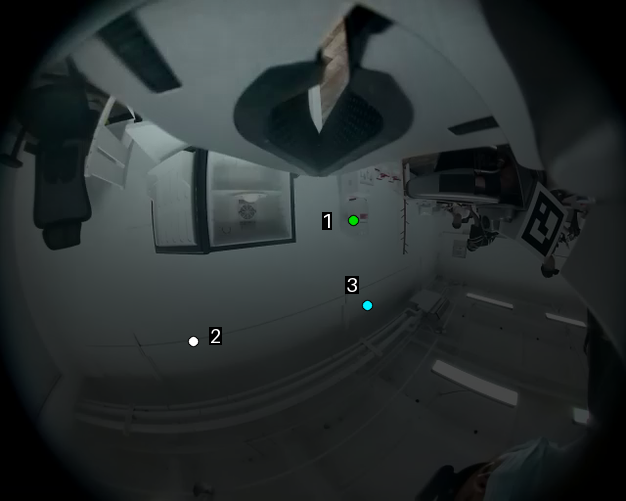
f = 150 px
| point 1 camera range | 1.60 m |
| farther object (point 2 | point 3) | point 3 |
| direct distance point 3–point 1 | 1.41 m |
